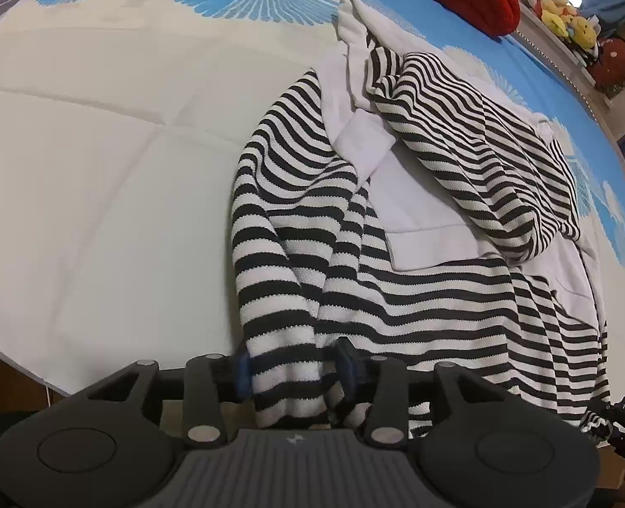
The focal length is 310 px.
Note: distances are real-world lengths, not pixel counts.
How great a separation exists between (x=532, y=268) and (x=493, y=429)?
247mm

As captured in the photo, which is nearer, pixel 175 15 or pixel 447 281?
pixel 447 281

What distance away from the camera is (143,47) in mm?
209

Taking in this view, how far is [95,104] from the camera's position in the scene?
17.6cm

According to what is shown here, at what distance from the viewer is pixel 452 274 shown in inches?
8.00

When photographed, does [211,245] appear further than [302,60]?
No

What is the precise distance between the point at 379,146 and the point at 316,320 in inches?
5.66

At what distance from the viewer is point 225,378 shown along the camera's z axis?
3.45 inches

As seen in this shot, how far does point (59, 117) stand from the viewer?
163 millimetres

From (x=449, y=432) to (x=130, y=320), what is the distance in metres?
0.152

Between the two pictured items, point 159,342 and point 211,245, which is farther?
point 211,245

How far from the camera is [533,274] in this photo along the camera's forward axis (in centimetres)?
23.5

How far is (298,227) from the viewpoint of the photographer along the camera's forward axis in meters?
0.170

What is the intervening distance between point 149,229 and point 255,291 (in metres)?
0.080

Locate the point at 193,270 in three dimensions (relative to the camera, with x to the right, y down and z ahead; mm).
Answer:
(-65, 9, 161)

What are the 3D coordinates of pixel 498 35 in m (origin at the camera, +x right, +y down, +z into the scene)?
(0.541, -0.630, 0.608)

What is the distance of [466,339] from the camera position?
18.6cm

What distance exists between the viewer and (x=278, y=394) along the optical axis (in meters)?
0.114

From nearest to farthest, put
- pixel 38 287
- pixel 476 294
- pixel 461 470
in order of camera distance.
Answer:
1. pixel 461 470
2. pixel 38 287
3. pixel 476 294

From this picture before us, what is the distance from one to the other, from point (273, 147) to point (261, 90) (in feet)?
0.225

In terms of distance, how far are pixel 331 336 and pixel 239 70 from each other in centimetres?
22.2

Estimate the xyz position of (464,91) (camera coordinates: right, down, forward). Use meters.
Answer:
(0.175, -0.186, 0.292)

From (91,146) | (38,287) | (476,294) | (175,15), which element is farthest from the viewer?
(175,15)
